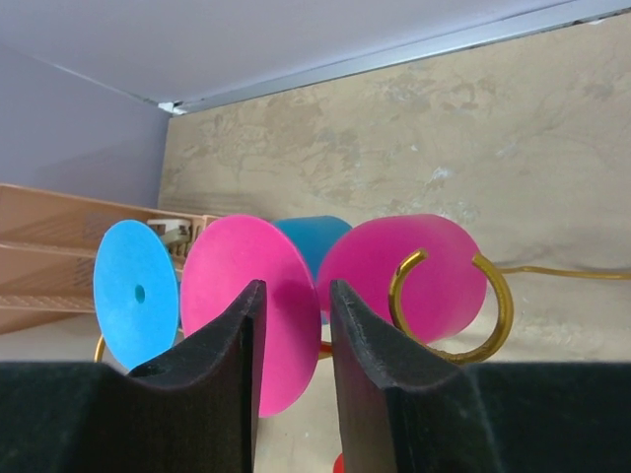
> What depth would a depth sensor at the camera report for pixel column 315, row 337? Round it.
I'd say 14 cm.
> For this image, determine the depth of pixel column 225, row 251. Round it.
It's about 16 cm away.
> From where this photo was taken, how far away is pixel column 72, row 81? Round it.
72 cm or so.
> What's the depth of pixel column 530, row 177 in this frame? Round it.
I'd estimate 43 cm.
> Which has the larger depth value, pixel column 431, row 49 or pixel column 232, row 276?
The farther one is pixel column 431, row 49.
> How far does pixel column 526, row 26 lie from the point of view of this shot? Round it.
45 cm.
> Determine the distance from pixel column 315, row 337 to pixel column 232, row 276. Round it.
Best guess: 4 cm.
